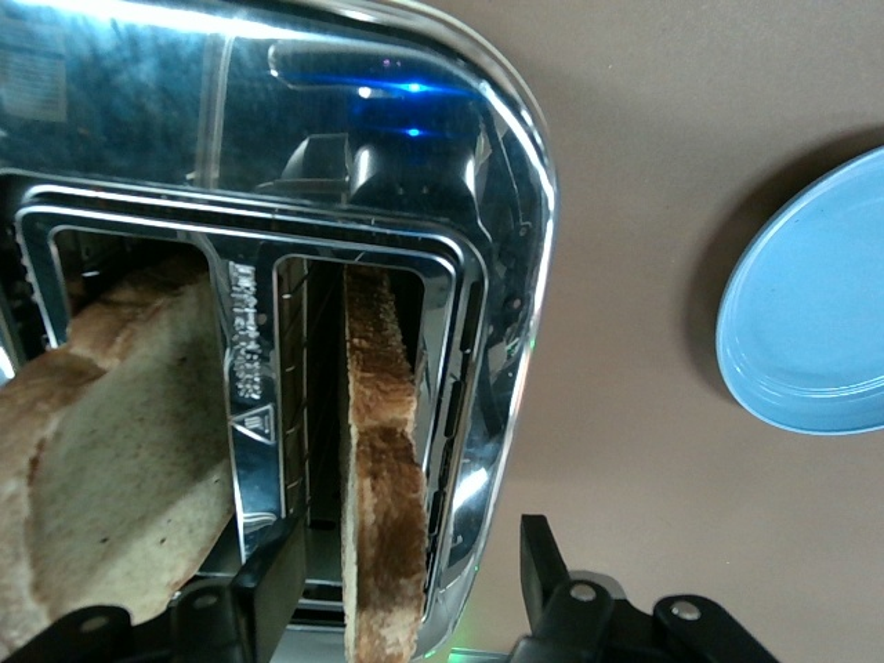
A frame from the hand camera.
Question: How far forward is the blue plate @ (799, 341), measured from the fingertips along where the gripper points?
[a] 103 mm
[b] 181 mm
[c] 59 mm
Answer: b

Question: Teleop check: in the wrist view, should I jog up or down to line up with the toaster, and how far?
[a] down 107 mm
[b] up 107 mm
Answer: b

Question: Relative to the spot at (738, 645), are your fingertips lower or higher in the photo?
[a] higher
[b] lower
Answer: a

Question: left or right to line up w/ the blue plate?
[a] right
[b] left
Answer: a

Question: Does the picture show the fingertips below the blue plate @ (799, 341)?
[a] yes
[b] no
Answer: a

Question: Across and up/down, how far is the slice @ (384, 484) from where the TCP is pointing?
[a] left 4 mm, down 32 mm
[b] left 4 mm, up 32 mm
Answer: b

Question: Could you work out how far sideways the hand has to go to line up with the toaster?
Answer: left 20 mm

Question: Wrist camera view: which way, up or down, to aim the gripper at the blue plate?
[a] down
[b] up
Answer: b

